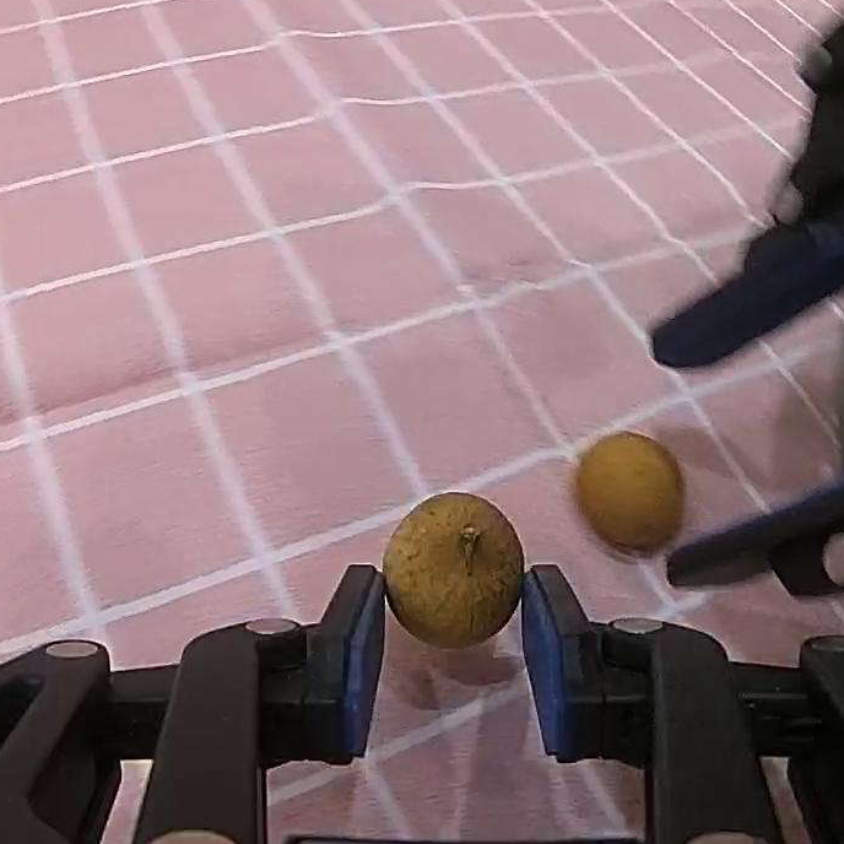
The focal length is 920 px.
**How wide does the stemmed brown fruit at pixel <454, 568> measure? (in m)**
0.027

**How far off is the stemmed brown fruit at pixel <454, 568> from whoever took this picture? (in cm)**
15.5

